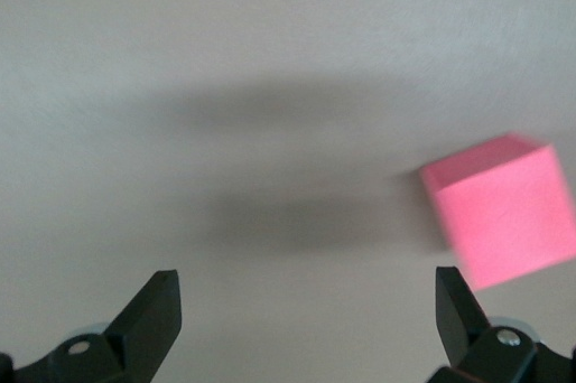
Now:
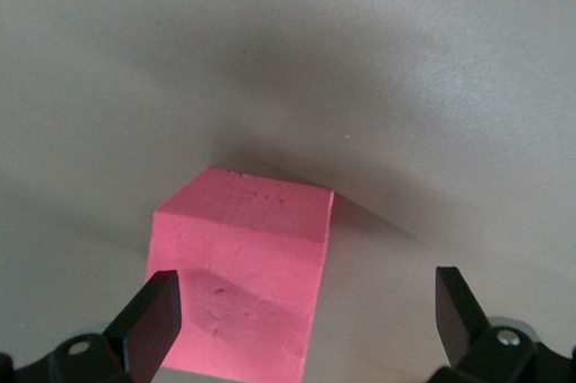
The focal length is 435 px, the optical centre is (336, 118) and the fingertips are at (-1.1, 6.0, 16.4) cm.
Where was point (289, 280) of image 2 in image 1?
[539, 184]
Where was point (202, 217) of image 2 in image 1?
[464, 179]
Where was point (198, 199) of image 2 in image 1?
[447, 174]
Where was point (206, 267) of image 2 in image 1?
[485, 206]
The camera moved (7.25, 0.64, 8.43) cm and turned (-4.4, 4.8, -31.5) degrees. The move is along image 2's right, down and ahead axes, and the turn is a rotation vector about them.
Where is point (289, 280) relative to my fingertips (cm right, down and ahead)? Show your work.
Match in image 1: (539, 184)
Lens distortion: small
Without the rotation = (539, 184) rotated by (4.4, -4.8, 31.5) degrees = (443, 232)
Parallax in x = 443 - 289 = 154 px
Pixels from centre = 443 - 336 = 107 px
Depth = (focal length * move right - pixels from centre * move ahead) / parallax = (435 * 7.25 - 107 * 8.43) / 154 = (3153.75 - 902.01) / 154 = 2251.74 / 154 = 14.6 cm
Right of the camera = (x - centre x) * depth / focal length = (289 - 336) * 14.6 / 435 = -1.6 cm
Down from the camera = (y - centre y) * depth / focal length = (280 - 118) * 14.6 / 435 = 5.4 cm
From the fingertips = (right, down, depth) - fingertips = (-1.6, 5.4, 14.6) - (-1.1, 6.0, 16.4) = (-0.5, -0.6, -1.8) cm
Would the fingertips close on that exact spot? yes
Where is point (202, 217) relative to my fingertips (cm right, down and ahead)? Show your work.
Match in image 1: (464, 179)
Lens distortion: small
Without the rotation = (464, 179) rotated by (4.4, -4.8, 31.5) degrees = (386, 192)
Parallax in x = 386 - 202 = 184 px
Pixels from centre = 386 - 336 = 50 px
Depth = (focal length * move right - pixels from centre * move ahead) / parallax = (435 * 7.25 - 50 * 8.43) / 184 = (3153.75 - 421.5) / 184 = 2732.25 / 184 = 14.8 cm
Right of the camera = (x - centre x) * depth / focal length = (202 - 336) * 14.8 / 435 = -4.6 cm
Down from the camera = (y - centre y) * depth / focal length = (217 - 118) * 14.8 / 435 = 3.4 cm
From the fingertips = (right, down, depth) - fingertips = (-4.6, 3.4, 14.8) - (-1.1, 6.0, 16.4) = (-3.5, -2.6, -1.6) cm
Would the fingertips close on that exact spot? no
